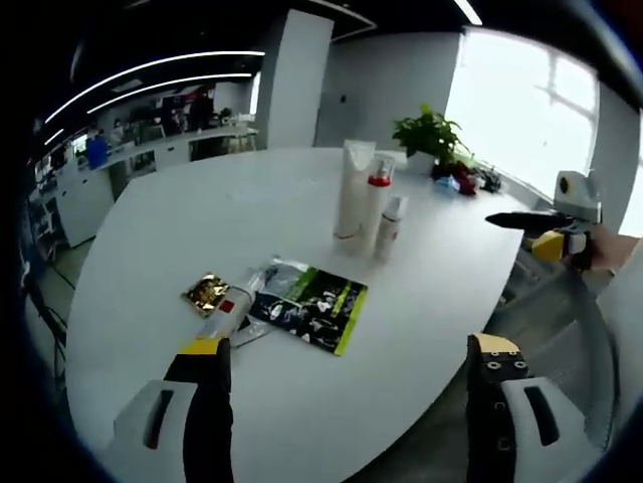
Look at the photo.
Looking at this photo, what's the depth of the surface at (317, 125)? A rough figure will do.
3177 mm

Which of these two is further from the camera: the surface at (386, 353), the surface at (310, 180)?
The surface at (310, 180)

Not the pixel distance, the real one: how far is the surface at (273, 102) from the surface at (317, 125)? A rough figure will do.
1253 mm

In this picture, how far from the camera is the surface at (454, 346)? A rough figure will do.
233 mm

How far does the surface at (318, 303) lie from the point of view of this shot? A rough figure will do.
264 mm

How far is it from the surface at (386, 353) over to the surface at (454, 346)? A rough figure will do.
99 mm

